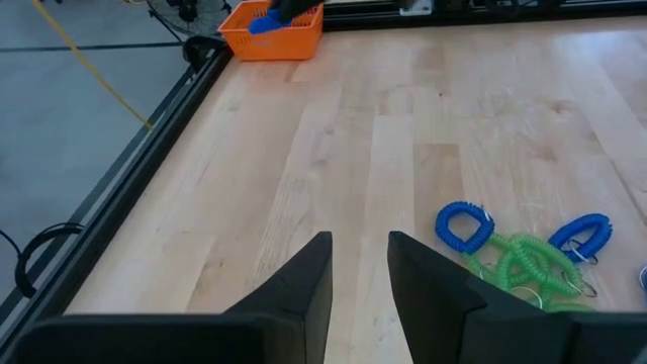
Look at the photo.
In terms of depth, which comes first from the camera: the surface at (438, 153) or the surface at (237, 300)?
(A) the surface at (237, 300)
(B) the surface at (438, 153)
(A) the surface at (237, 300)
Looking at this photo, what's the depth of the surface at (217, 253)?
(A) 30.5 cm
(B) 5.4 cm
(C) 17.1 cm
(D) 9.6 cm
(A) 30.5 cm
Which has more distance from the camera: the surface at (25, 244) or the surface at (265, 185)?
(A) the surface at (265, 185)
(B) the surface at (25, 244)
(B) the surface at (25, 244)
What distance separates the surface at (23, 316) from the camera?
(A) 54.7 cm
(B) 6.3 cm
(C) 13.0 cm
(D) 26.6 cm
(D) 26.6 cm
